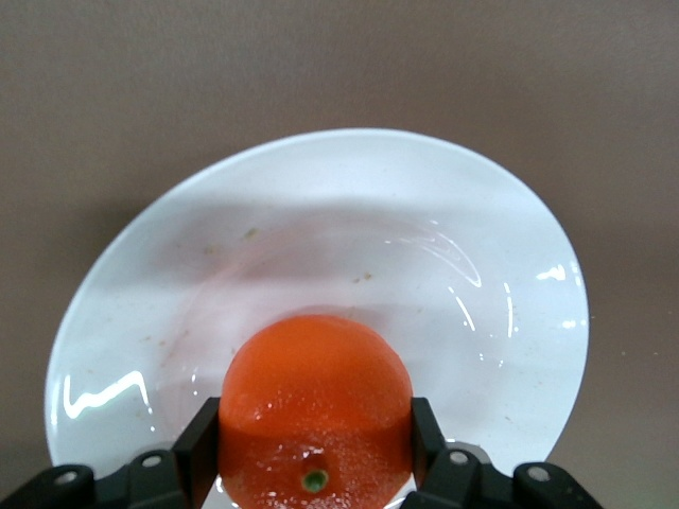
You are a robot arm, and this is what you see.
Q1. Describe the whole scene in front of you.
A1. A shiny white plate with a few small specks on it rests on a plain brownish surface. A round, wet-looking orange-red fruit with a small green spot sits between your two black gripper fingers, over the near part of the plate. Bright reflections show on the plate's glossy surface.

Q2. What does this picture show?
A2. It shows a round orange-red fruit between your black gripper fingers, with a white plate on a brownish surface behind it.

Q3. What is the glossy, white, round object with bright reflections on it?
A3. It is a plate.

Q4. Give me the range from the camera to the orange near (315, 411). I need it in cm.
A4. 12.6cm

